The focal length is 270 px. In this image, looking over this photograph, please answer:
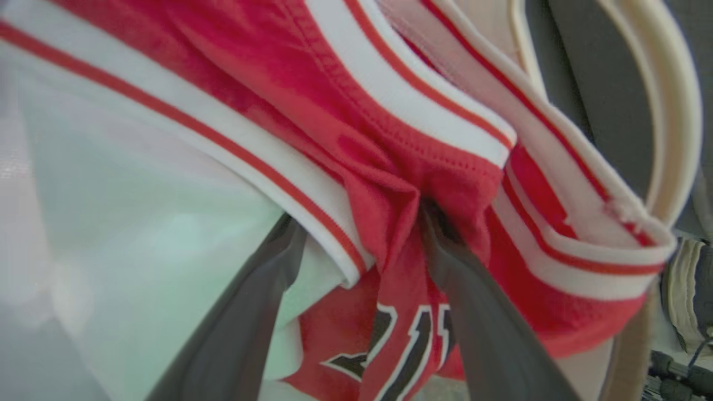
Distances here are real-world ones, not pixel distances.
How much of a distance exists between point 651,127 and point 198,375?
356 mm

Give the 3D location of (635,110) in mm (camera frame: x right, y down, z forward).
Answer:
(252, -73, 238)

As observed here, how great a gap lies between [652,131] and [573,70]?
0.305ft

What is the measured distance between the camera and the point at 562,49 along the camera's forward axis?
279 millimetres

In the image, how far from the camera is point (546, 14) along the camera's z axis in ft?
0.899

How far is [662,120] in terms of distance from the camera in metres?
0.222

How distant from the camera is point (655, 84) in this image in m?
0.214

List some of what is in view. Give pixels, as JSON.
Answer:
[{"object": "clothing", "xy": [390, 184]}]

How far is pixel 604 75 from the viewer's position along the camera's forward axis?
249 mm

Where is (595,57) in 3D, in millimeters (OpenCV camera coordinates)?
(222, -125, 248)

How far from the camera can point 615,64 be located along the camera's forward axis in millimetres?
233

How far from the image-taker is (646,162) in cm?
25.0

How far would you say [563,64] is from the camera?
0.284m
